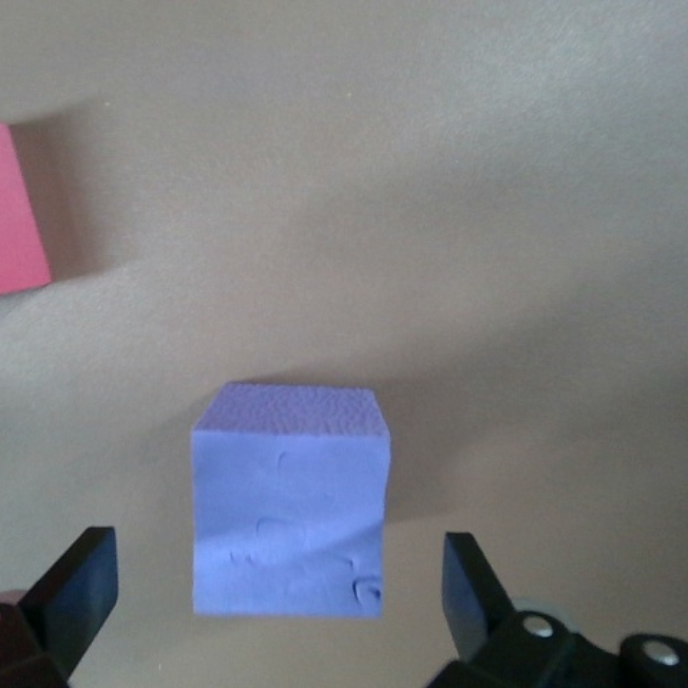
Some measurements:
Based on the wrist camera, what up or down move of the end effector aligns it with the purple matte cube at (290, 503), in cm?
1.6 cm up.
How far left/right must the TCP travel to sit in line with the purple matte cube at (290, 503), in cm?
0.3 cm to the right.
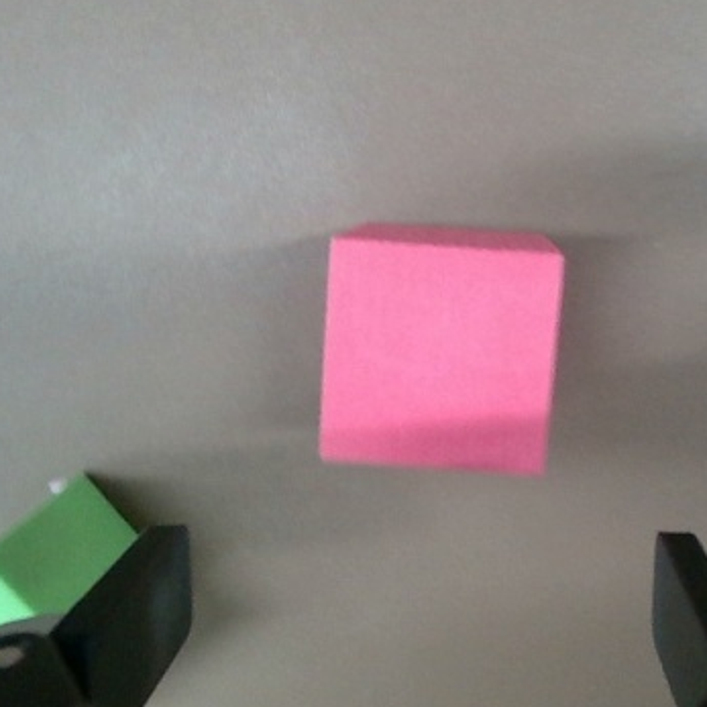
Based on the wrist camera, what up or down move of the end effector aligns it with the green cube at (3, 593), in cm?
3.0 cm down.
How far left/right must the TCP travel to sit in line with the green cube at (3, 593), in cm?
11.9 cm to the left.
